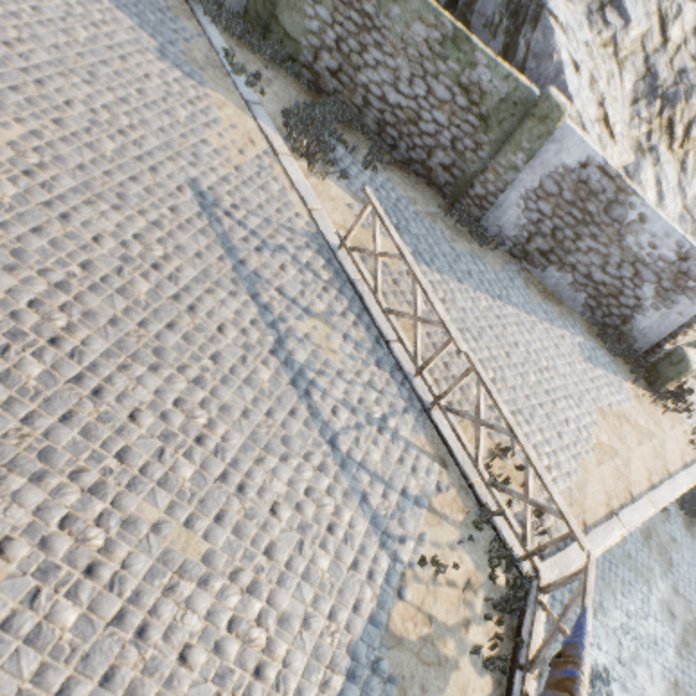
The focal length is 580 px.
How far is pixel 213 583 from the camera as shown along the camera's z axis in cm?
614

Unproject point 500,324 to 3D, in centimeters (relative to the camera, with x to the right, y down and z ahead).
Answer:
(336, -45, 1255)

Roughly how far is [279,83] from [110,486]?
34.6 ft

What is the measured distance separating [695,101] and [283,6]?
1322 centimetres

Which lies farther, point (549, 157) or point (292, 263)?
point (549, 157)

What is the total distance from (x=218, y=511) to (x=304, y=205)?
665 centimetres

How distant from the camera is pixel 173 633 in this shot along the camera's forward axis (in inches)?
222

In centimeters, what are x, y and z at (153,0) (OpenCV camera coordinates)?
(-386, -688, 1326)

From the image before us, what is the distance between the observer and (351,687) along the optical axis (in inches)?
239

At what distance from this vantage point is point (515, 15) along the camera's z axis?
49.6 feet

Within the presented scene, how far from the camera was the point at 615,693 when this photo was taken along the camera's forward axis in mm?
11869

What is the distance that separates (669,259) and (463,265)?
4.93 meters

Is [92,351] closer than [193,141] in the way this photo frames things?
Yes

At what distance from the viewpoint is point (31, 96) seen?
9.64 m

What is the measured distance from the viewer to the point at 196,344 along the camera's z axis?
8161 millimetres

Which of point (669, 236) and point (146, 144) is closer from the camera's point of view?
point (146, 144)

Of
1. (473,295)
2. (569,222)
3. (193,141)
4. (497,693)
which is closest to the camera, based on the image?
(497,693)

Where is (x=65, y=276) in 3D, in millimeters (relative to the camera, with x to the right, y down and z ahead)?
(-3549, -835, 7842)

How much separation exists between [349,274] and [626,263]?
7337 mm

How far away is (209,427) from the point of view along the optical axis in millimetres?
7409

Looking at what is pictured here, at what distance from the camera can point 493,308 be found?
1280cm

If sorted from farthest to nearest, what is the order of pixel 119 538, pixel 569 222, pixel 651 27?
pixel 651 27 > pixel 569 222 > pixel 119 538

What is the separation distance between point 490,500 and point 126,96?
9134 mm
